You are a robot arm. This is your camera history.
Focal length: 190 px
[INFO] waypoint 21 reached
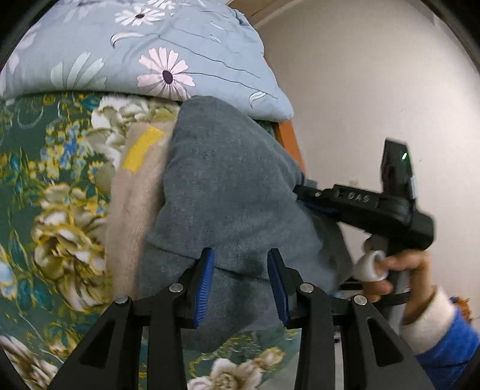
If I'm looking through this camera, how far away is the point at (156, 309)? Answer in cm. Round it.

6

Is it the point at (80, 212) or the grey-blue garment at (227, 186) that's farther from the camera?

point at (80, 212)

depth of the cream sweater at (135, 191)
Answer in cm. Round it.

12

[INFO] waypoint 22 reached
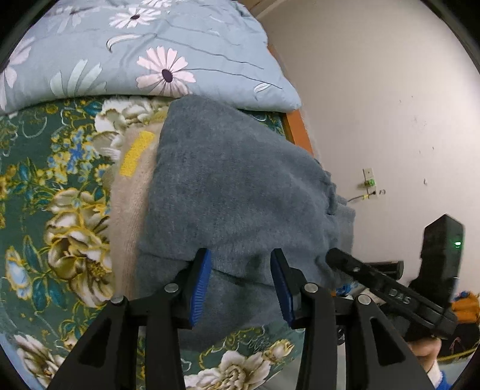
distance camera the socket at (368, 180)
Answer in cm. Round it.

119

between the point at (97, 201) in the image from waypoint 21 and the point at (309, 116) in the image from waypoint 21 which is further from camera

point at (309, 116) in the image from waypoint 21

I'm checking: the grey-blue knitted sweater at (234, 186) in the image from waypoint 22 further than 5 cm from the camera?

Yes.

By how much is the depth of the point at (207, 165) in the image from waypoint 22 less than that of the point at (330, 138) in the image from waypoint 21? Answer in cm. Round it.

129

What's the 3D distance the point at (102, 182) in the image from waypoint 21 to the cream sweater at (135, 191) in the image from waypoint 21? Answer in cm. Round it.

19

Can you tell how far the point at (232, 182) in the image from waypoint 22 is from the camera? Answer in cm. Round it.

12

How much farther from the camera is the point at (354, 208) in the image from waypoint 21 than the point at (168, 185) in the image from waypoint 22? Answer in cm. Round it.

4

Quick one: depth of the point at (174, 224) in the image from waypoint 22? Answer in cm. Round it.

10

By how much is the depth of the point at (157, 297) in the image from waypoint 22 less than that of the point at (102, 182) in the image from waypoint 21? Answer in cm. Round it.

17

